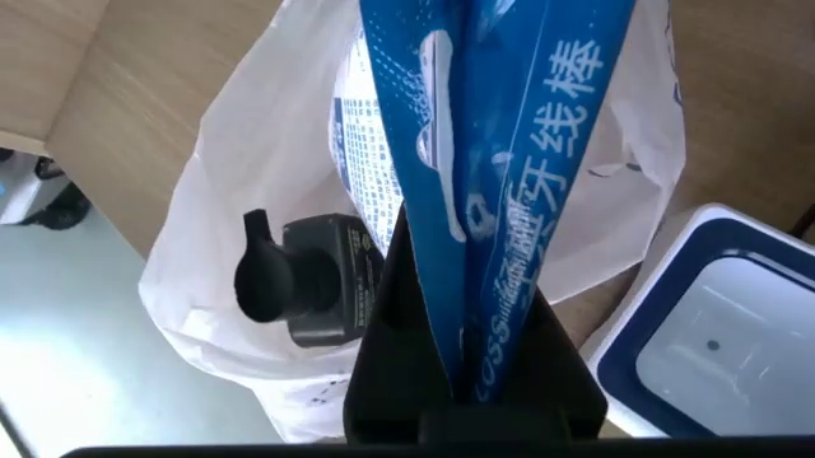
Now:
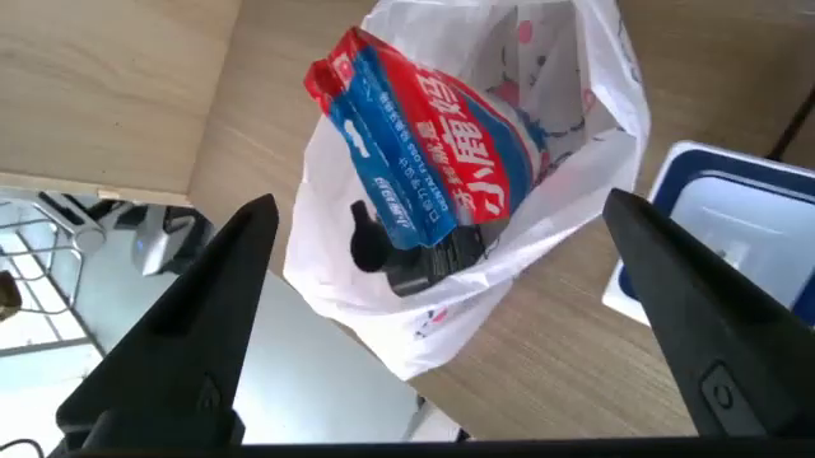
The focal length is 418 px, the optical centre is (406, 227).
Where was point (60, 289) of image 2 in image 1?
out of view
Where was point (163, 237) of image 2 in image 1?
[34, 182]
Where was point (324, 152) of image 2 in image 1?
[231, 122]
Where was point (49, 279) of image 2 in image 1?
out of view
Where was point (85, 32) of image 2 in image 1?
out of view
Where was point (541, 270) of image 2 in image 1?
hidden
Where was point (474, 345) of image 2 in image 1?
hidden
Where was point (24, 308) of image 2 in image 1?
out of view
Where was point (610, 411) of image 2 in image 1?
out of view
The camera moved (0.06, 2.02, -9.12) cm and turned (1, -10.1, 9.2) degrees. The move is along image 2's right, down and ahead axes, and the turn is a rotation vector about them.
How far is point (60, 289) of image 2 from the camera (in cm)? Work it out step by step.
In image 1: out of view, so can't triangulate
Depth by eye ≈ 239.9 cm
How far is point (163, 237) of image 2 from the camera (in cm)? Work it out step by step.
In image 1: (34, 182)
Lens distortion: small
Corrected for the turn = (34, 182) rotated by (-1, 10.1, -9.2) degrees = (148, 242)
Disparity in x = 148 - 163 = -15 px
Pixels from centre = 148 - 406 = -258 px
Depth = (focal length · move right - pixels from centre · move ahead) / disparity = (418 · 0.06 - (-258) · (-9.12)) / (-15) = (25.08 - 2352.96) / (-15) = -2327.88 / (-15) = 155.2 cm
